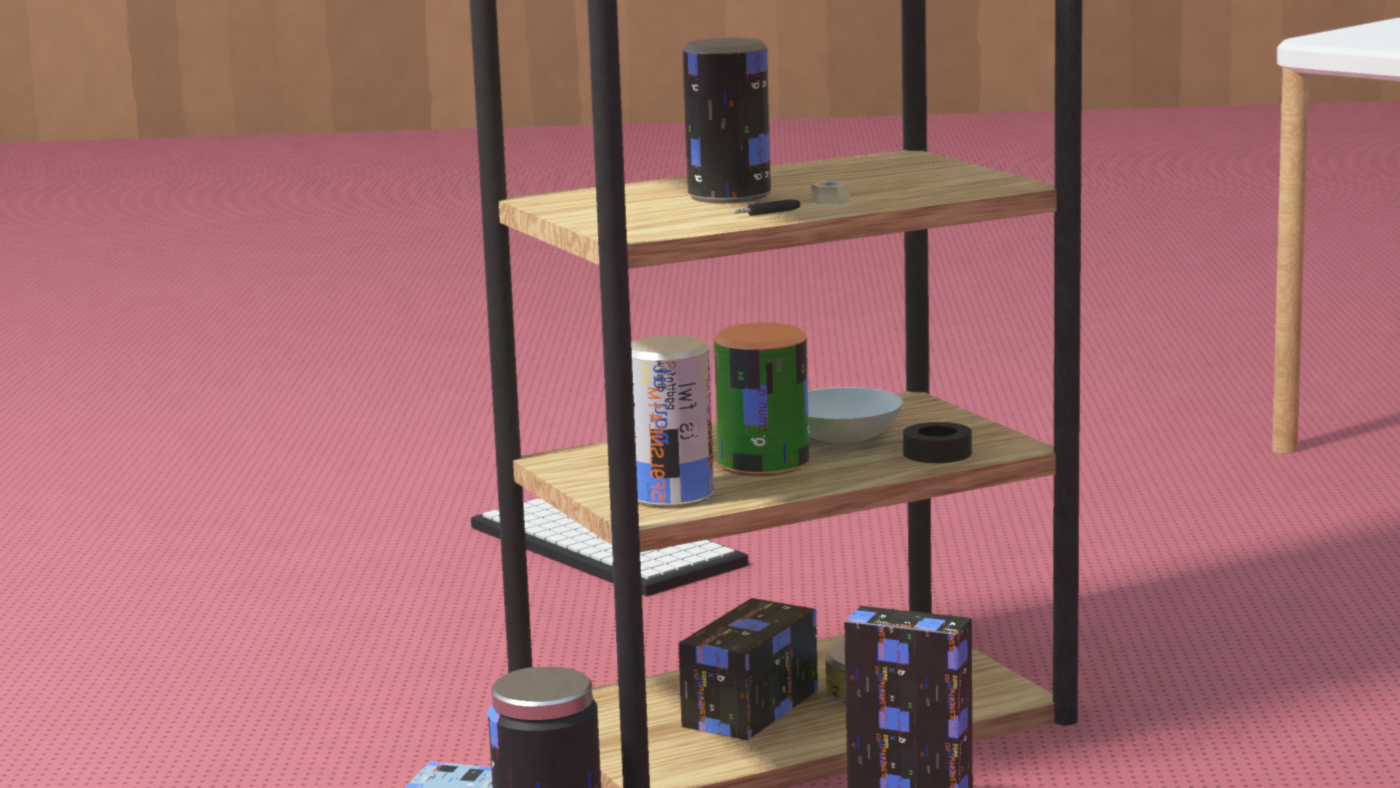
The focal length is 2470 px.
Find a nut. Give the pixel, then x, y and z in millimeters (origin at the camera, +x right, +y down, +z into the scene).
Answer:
(830, 192), at (101, -156, 1911)

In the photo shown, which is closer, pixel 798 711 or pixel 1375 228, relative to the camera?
pixel 798 711

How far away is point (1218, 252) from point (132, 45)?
2534 millimetres

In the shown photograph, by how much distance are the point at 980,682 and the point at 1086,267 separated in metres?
1.745

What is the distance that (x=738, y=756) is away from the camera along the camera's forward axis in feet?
6.464

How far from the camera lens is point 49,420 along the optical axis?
122.07 inches

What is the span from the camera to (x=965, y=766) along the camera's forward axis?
1.853m

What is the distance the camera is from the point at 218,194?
182.14 inches

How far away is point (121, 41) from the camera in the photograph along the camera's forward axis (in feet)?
17.305

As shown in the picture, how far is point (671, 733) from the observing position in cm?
202.0

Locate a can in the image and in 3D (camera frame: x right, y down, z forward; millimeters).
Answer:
(761, 399), at (48, 4, 1944)

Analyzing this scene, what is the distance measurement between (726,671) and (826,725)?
10.0 centimetres

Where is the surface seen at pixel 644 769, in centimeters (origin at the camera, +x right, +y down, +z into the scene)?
(-4.2, 28.5, 187.8)

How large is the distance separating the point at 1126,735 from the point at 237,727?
74.9 centimetres

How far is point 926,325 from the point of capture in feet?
7.158

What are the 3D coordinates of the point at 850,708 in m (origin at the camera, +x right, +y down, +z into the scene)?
(0.113, 0.236, 1.859)

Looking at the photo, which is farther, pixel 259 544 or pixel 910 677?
pixel 259 544

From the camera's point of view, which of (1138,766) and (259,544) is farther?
(259,544)

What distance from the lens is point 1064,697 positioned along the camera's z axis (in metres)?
2.046
